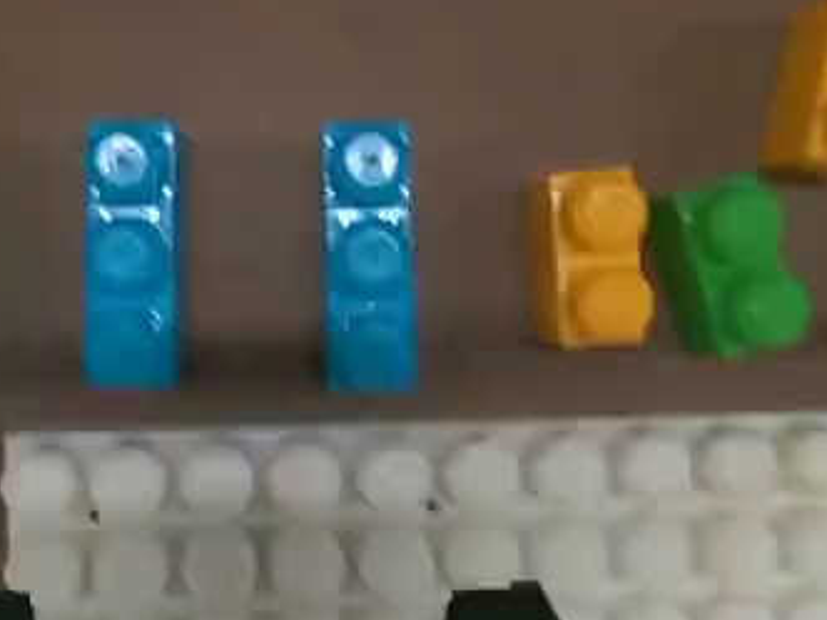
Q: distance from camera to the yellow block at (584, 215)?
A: 0.327 m.
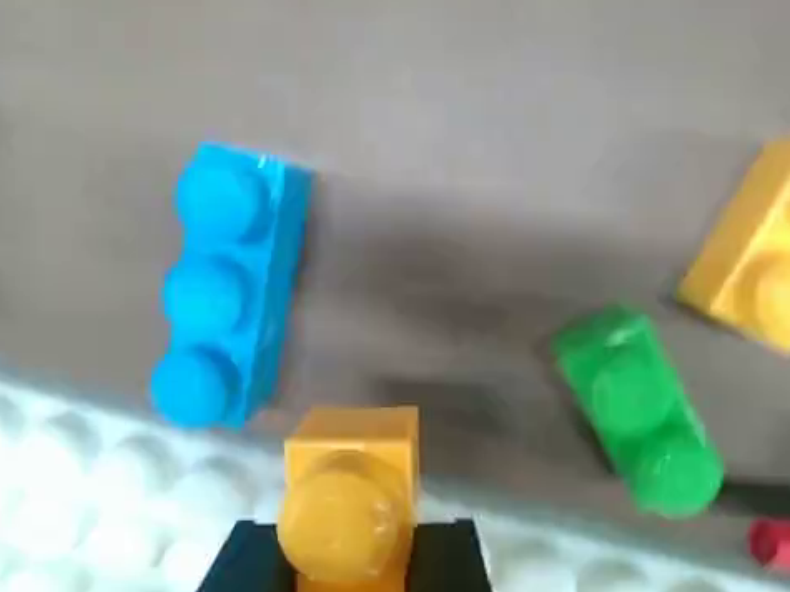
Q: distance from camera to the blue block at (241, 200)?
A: 0.195 m.
